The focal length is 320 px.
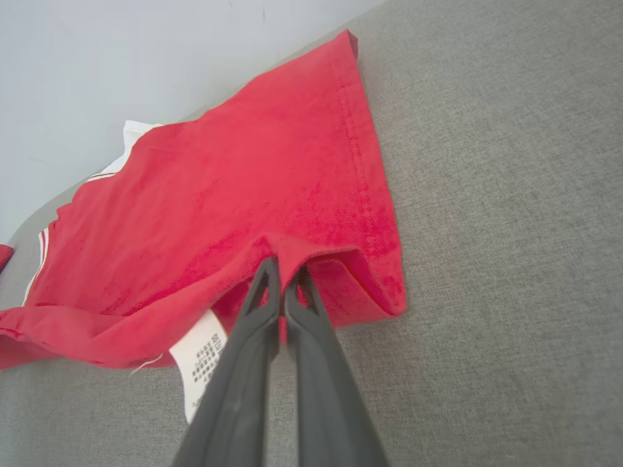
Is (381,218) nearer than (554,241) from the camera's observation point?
No

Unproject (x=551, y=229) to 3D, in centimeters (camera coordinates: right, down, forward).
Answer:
(10.1, -0.2, 13.8)

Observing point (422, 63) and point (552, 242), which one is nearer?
point (552, 242)

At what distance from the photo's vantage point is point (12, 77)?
1.560ft

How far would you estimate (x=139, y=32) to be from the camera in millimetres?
441

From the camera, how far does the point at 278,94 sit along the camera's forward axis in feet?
0.851

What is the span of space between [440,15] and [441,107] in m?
0.098

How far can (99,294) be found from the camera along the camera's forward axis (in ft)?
0.852

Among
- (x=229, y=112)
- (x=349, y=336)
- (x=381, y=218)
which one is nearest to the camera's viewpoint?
(x=349, y=336)

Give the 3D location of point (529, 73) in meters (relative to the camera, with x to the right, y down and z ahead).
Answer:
(0.118, -0.086, 0.181)

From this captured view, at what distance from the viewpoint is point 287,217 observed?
200 millimetres

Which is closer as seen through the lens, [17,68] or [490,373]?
[490,373]

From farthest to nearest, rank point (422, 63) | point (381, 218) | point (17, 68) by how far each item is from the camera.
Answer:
1. point (17, 68)
2. point (422, 63)
3. point (381, 218)

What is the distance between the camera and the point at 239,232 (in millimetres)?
213

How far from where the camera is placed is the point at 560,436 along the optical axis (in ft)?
0.355

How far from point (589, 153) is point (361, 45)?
7.15 inches

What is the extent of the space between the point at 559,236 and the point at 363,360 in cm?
9.8

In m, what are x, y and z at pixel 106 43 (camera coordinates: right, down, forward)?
(-0.290, -0.270, 0.448)

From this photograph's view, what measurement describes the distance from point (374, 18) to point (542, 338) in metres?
0.271

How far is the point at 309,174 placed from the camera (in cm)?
21.0

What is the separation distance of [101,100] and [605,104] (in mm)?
623

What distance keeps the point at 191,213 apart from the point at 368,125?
5.72 inches

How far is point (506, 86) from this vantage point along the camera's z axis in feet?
0.599
